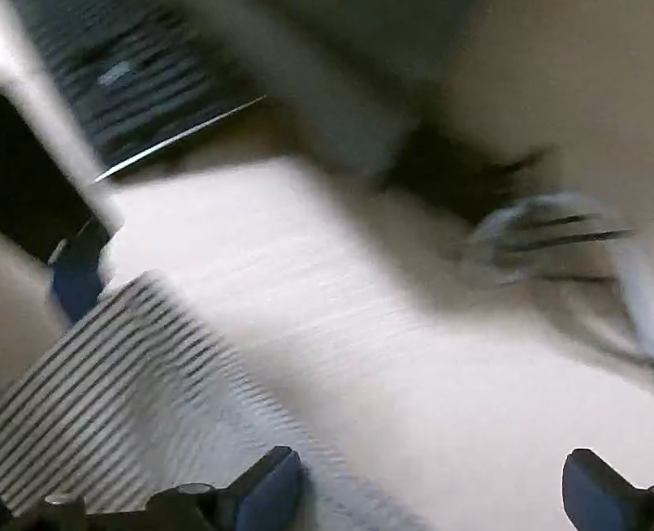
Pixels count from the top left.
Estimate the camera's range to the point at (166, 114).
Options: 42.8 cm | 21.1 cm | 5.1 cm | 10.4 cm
42.8 cm
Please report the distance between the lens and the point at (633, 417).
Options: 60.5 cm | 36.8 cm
36.8 cm
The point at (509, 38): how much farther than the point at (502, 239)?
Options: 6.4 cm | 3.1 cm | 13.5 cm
6.4 cm
